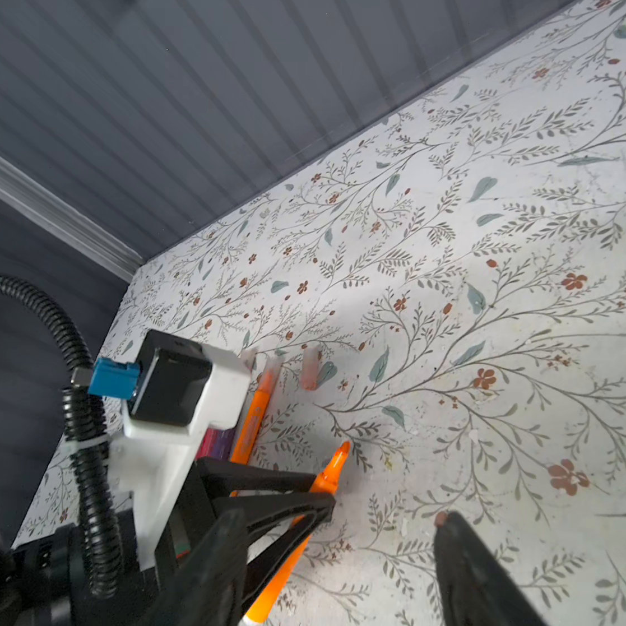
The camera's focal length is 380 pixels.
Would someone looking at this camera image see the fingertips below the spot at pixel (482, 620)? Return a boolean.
False

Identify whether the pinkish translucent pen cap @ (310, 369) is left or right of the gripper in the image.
Left

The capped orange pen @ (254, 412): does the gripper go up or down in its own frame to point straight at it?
Down

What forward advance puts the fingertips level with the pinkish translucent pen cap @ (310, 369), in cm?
24.5 centimeters

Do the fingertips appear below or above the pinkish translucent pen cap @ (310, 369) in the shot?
Below

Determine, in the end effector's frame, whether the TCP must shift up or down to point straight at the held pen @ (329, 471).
Down

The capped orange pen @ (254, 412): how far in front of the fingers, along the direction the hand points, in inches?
9.2 inches

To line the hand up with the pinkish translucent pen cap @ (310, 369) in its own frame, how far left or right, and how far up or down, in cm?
2.7 centimeters left / 11.8 centimeters down

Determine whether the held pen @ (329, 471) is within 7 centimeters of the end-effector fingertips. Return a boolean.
False

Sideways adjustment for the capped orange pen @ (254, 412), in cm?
8.4 centimeters left

